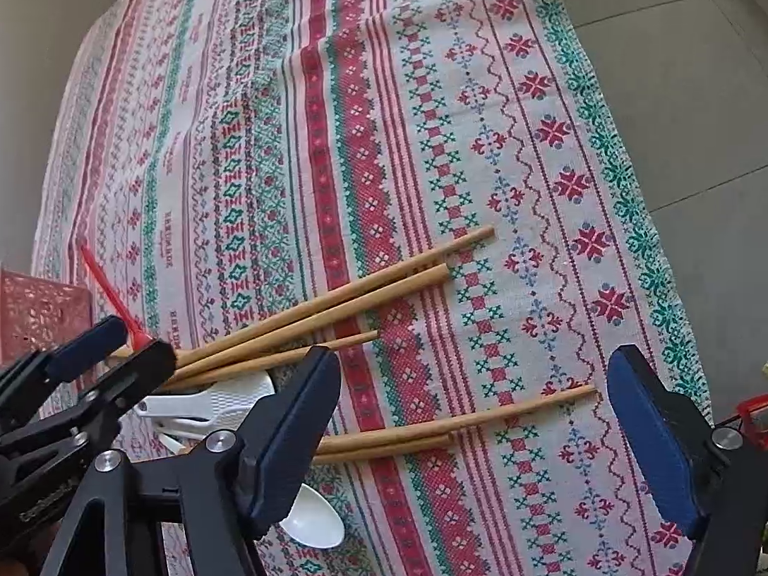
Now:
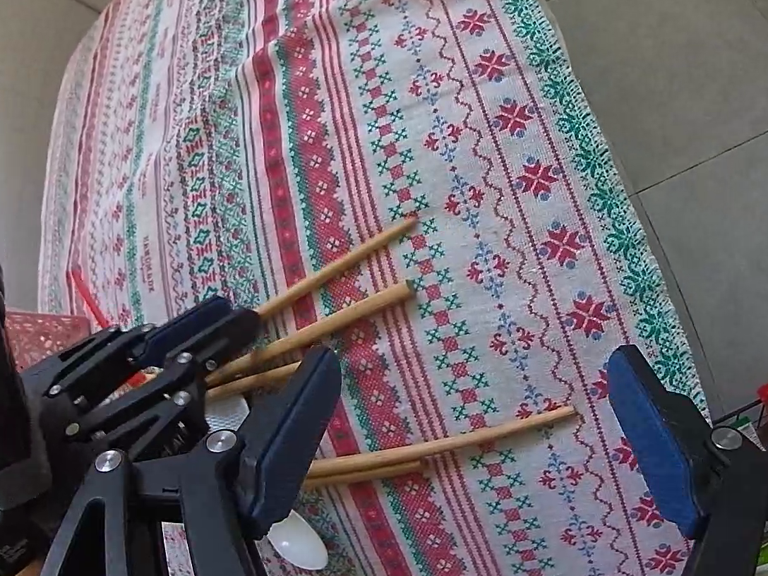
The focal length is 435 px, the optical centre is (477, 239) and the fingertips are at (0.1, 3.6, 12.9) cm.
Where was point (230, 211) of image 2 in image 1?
[267, 193]
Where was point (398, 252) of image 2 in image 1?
[440, 241]
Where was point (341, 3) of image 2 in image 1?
[395, 12]
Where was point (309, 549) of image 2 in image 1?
[322, 526]
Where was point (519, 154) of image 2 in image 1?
[556, 163]
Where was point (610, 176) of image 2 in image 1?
[633, 188]
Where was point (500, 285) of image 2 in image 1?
[534, 275]
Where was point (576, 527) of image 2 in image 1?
[590, 501]
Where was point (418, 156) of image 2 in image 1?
[465, 157]
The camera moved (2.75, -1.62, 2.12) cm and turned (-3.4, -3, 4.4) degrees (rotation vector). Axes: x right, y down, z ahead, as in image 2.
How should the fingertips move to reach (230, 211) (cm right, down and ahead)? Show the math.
In image 1: (267, 193)
Lens distortion: too large to triangulate
Depth: about 22.2 cm
Right of the camera: about -14.3 cm
Down from the camera: about -1.6 cm
From the fingertips = (right, down, depth) - fingertips = (-14.3, -1.6, 22.2) - (0.1, 3.6, 12.9) = (-14.4, -5.2, 9.3) cm
Between the fingers? no
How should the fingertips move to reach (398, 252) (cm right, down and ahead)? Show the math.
In image 1: (440, 241)
Lens distortion: small
With the camera's turn undone = (440, 241) rotated by (3.4, 3, -4.4) degrees = (462, 217)
Disparity in x = 462 - 398 = 64 px
Pixels from centre = 462 - 477 = -15 px
Depth = (focal length * move right - pixels from centre * move ahead) / disparity = (435 * 2.75 - (-15) * 2.12) / 64 = (1196.25 - (-31.8)) / 64 = 1228.05 / 64 = 19.2 cm
Right of the camera = (x - centre x) * depth / focal length = (398 - 477) * 19.2 / 435 = -3.5 cm
Down from the camera = (y - centre y) * depth / focal length = (252 - 239) * 19.2 / 435 = 0.6 cm
From the fingertips = (right, down, depth) - fingertips = (-3.5, 0.6, 19.2) - (0.1, 3.6, 12.9) = (-3.6, -3.0, 6.3) cm
Between the fingers? no
